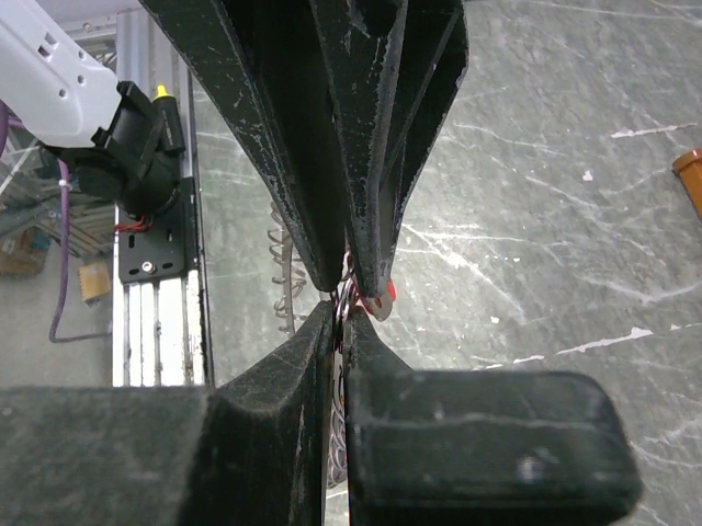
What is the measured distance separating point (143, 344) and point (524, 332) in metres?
0.38

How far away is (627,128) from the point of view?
0.51 metres

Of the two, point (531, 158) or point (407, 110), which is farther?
point (531, 158)

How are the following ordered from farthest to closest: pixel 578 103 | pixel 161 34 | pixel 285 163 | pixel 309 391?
1. pixel 161 34
2. pixel 578 103
3. pixel 285 163
4. pixel 309 391

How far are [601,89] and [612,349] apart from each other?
32.0 centimetres

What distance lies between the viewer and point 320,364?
0.10 m

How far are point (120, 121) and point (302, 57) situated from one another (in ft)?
1.02

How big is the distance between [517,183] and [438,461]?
494 millimetres

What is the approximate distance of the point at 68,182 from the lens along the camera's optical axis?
433 millimetres

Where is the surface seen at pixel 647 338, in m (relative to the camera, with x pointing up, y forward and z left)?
(-0.077, 0.423, -0.286)

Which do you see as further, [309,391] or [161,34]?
[161,34]

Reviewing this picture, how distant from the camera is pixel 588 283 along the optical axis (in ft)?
1.45

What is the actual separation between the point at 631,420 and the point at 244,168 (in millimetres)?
473

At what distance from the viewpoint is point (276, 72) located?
98mm

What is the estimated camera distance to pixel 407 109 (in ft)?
0.35

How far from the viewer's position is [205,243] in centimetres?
46.6

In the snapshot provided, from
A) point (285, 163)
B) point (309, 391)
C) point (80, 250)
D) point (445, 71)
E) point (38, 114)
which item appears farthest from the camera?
point (80, 250)

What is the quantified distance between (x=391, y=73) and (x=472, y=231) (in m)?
0.40

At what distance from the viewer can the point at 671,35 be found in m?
0.55

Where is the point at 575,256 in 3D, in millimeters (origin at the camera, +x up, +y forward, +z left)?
(3, 453, -228)

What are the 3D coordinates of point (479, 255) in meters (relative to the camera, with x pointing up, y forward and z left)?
(0.004, 0.455, -0.127)

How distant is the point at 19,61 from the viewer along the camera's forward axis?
0.888 feet

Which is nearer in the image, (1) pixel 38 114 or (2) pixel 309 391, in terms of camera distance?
(2) pixel 309 391
